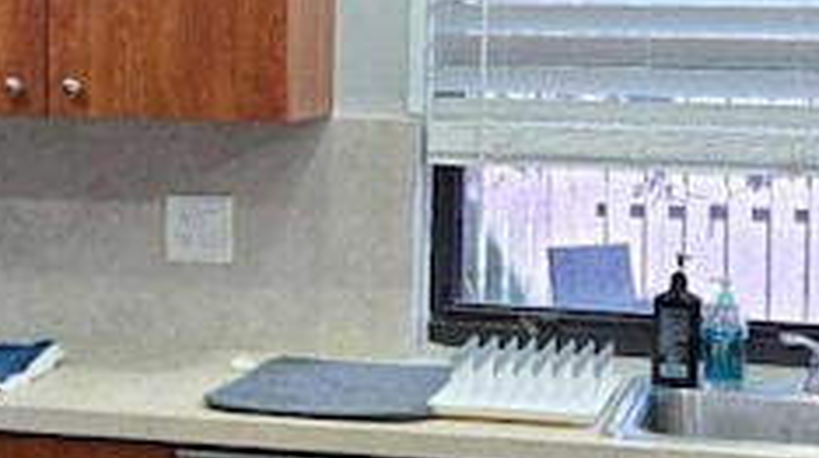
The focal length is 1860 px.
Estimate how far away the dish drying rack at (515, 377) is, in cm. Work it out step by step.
Edge pixels: (447, 377), (622, 387)
Real size ≈ 29.2 cm
Size in the image = √((622 − 447)² + (387 − 377)²) = 175 px
Depth = focal length × real size ÷ size in the image = 1860 × 29.2 ÷ 175 = 310.4 cm
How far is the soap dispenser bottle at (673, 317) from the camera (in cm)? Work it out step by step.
Edge pixels: (679, 262), (679, 389)
Real size ≈ 22.0 cm
Size in the image = 389 − 262 = 127 px
Depth = focal length × real size ÷ size in the image = 1860 × 22.0 ÷ 127 = 322.2 cm
